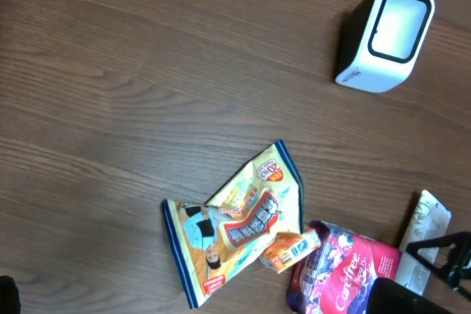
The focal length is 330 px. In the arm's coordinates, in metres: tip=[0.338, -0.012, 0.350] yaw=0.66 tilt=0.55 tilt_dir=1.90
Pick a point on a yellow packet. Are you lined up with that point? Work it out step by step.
Yellow packet: pixel (221, 230)
Spot straight below the gripper: (134, 218)
Offset right in the image ≈ 0.106 m
Offset up in the image ≈ -0.012 m
Image right, in the arm's axes = (cos(yaw), sin(yaw)) = (cos(0.66), sin(0.66)) = (0.790, 0.613)
Image up, in the arm's axes = (-sin(yaw), cos(yaw)) = (-0.613, 0.790)
Move = offset right × image right + offset up × image up = 0.106 × (0.790, 0.613) + (-0.012) × (-0.613, 0.790) = (0.091, 0.055) m
Target = tip + move = (0.338, -0.012) + (0.091, 0.055) = (0.429, 0.043) m
Distance to move = √(0.091² + 0.055²) = 0.106 m
Lined up (within 0.02 m)? 0.106 ≥ 0.02, so no
